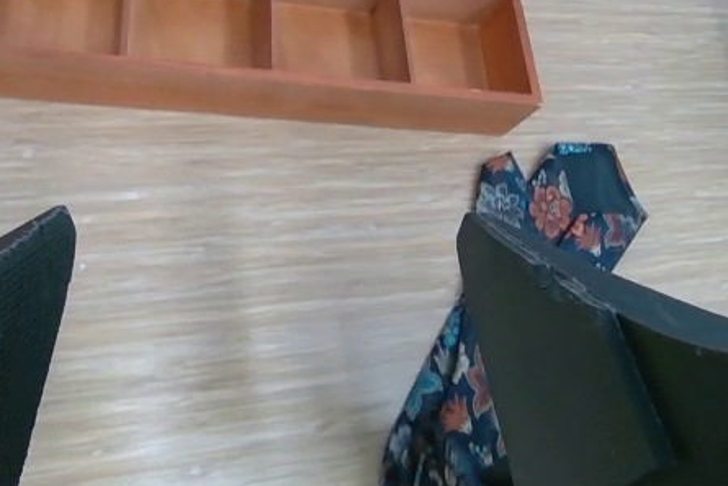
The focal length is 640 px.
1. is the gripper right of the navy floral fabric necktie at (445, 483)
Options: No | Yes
No
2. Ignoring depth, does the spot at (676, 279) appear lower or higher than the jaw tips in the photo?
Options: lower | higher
lower
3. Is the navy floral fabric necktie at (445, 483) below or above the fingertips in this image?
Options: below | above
below
